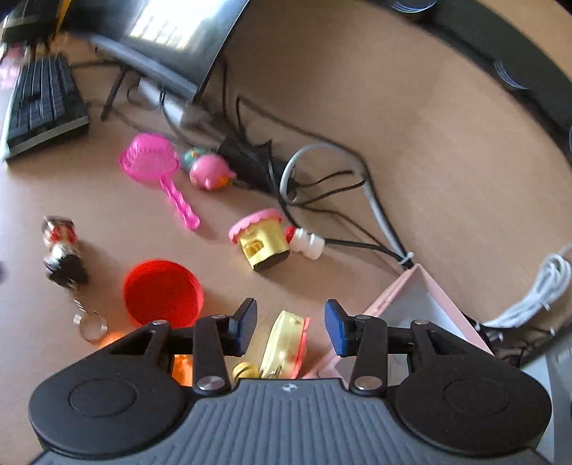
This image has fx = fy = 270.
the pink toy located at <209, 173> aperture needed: 0.046m
